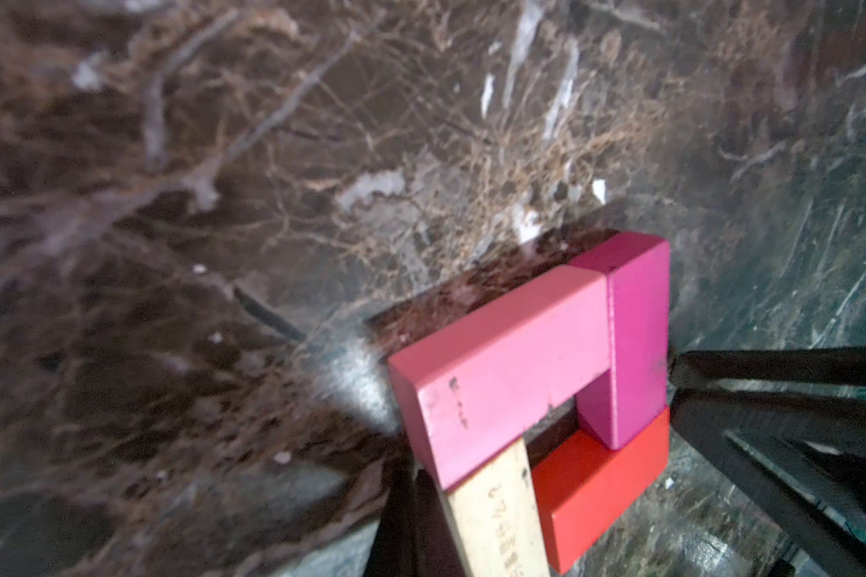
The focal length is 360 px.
Query: Give me the range from the camera to the pink block @ (505, 364). [inches] Leave out the unit.
Result: 3.3
Query: Camera frame question: should the TCP go up or down to point at the pink block @ (505, 364)?
Result: up
Query: By how much, and which way, is the pink block @ (505, 364) off to the side of the gripper? [inches]
Result: 0.9 to the right
